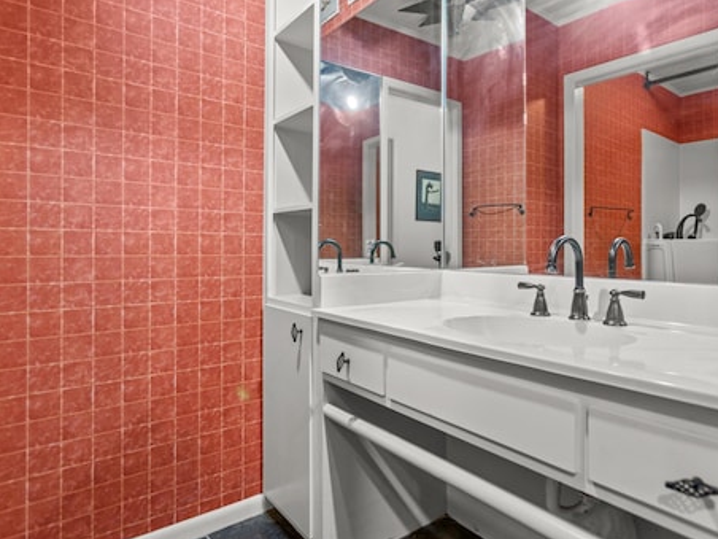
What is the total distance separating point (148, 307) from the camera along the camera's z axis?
161 centimetres

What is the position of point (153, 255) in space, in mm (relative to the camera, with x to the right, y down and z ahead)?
(-676, -50, 1609)

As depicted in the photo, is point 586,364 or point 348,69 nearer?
point 586,364

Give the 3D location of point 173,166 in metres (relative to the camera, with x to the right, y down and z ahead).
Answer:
(-0.62, -0.35, 1.62)

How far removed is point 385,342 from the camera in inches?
48.2

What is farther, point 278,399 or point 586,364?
point 278,399

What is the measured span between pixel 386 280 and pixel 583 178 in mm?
703

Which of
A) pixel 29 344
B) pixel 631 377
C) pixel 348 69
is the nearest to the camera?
pixel 631 377

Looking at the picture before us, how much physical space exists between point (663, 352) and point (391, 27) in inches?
58.4

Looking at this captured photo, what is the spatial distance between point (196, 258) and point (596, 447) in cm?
136

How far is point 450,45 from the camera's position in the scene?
6.04 ft

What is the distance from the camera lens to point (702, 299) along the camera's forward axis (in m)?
1.08

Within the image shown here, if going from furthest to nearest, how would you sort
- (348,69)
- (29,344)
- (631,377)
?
(348,69)
(29,344)
(631,377)

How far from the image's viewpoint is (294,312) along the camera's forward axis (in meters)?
1.62

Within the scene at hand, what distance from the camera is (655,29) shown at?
116cm

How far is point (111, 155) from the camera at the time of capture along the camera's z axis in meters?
1.51

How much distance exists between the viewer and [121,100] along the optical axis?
4.97 feet

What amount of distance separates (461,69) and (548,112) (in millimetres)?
512

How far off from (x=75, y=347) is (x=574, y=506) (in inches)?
57.7

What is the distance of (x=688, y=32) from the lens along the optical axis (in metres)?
1.09

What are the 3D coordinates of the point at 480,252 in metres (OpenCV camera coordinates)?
(0.45, -0.07, 1.74)

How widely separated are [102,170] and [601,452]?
1.52m
